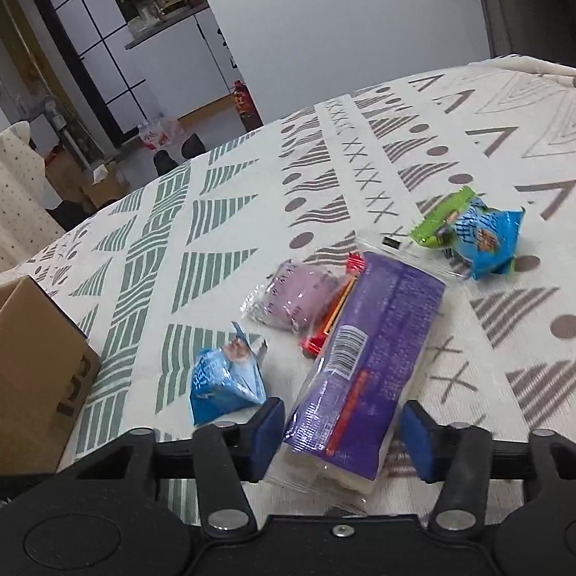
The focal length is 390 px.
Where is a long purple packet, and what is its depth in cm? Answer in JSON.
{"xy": [342, 419], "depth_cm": 13.1}
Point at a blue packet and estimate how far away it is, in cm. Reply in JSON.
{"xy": [227, 381], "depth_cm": 17.7}
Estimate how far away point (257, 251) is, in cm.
28.2
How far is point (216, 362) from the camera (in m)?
0.184
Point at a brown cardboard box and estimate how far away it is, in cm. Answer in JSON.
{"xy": [19, 398], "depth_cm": 18.3}
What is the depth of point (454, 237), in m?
0.201
